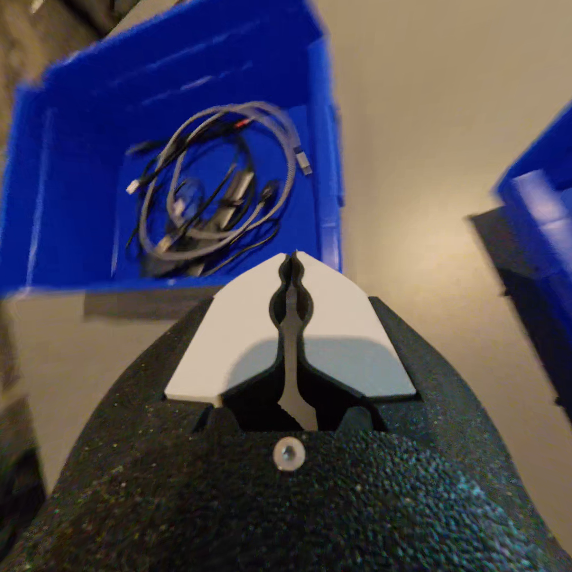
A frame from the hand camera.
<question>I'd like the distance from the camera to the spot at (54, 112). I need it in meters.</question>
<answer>0.258 m.</answer>
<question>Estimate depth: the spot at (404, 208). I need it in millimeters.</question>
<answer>218 mm or so.</answer>
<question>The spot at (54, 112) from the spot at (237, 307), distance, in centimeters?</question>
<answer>I'd say 32.4 cm.</answer>
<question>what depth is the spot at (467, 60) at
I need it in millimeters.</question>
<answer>Looks like 213 mm.</answer>
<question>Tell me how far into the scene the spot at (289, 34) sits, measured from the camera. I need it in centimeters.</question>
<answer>The camera is 19.9 cm from the spot at (289, 34).</answer>
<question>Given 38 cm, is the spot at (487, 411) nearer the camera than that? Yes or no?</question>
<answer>Yes</answer>
